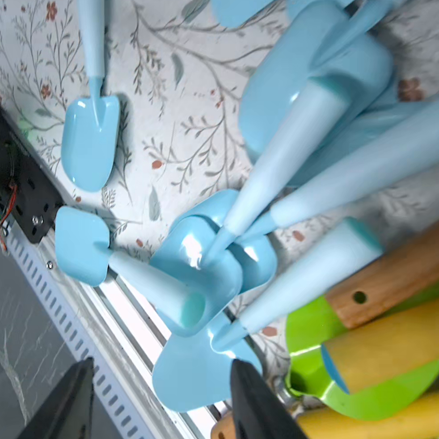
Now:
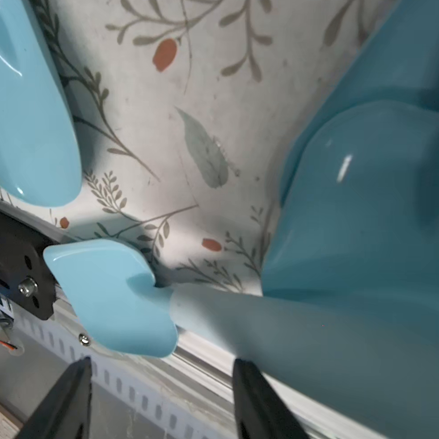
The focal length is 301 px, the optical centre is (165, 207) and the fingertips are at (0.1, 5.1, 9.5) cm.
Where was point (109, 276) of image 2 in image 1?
[87, 235]
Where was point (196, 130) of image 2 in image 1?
[154, 195]
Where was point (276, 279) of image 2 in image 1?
[153, 261]
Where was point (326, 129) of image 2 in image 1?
[188, 219]
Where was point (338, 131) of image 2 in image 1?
[191, 221]
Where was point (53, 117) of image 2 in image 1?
[105, 158]
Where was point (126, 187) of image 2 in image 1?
[117, 200]
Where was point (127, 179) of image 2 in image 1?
[119, 197]
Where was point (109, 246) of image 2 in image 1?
[96, 220]
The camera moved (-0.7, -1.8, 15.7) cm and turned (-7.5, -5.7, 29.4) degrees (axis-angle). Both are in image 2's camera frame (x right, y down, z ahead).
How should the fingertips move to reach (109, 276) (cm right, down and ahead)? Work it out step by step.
In image 1: (87, 235)
Lens distortion: small
Corrected for the turn = (87, 235) rotated by (7.5, 5.7, -29.4) degrees = (131, 223)
Parallax in y = 223 - 276 = -53 px
Pixels from centre = 223 - 207 = 16 px
Depth = (focal length * move down - pixels from centre * move ahead) / parallax = (301 * (-1.8) - 16 * 15.7) / (-53) = (-541.8 - 251.2) / (-53) = -793 / (-53) = 15.0 cm
Right of the camera ~ -2.8 cm
Down from the camera ~ 3.2 cm
From the fingertips = (right, down, depth) - fingertips = (-2.8, 3.2, 15.0) - (0.1, 5.1, 9.5) = (-2.9, -1.9, 5.5) cm
Between the fingers? no
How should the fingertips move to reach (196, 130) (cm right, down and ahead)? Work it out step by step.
In image 1: (154, 195)
Lens distortion: small, but non-square pixels can throw off triangulation
Depth ~ 10.7 cm
Right of the camera ~ 1.1 cm
Down from the camera ~ -2.5 cm
From the fingertips = (right, down, depth) - fingertips = (1.1, -2.5, 10.7) - (0.1, 5.1, 9.5) = (1.0, -7.6, 1.2) cm
Between the fingers? no
